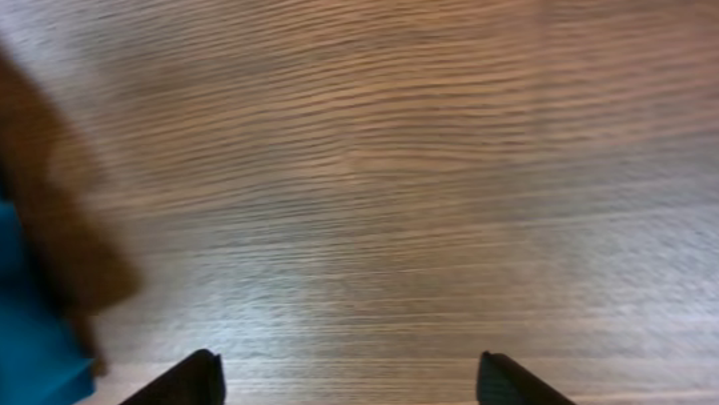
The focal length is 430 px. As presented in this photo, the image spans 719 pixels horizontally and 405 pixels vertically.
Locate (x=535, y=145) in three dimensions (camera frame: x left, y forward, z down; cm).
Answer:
(-6.7, 16.6, -2.1)

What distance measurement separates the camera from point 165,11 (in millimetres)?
163

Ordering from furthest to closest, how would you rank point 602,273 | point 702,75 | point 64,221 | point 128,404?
point 64,221
point 602,273
point 702,75
point 128,404

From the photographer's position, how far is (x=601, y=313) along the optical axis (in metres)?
0.19

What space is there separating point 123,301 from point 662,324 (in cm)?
25.1

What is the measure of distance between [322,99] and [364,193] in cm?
4.1

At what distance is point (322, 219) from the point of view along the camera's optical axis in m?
0.19

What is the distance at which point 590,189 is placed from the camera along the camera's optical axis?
16.9cm

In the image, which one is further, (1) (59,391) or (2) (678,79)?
(1) (59,391)

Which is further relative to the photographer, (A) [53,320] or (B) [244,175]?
(A) [53,320]

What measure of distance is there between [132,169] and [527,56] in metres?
0.17

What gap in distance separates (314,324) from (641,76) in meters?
0.17

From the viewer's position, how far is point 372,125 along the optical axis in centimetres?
17.0

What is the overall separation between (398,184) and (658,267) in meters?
0.11

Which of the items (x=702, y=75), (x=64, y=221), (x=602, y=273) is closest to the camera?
(x=702, y=75)

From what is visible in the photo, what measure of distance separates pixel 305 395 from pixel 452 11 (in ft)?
0.62

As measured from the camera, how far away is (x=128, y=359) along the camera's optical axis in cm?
22.7

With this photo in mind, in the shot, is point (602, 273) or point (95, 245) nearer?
point (602, 273)

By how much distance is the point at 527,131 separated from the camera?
0.16m

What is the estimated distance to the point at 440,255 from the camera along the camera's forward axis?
186 millimetres

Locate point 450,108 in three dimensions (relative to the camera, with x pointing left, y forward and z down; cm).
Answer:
(-3.4, 16.5, -3.5)

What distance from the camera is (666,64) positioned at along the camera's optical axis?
0.15m

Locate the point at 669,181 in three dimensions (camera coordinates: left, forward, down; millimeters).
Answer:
(-117, 165, -8)
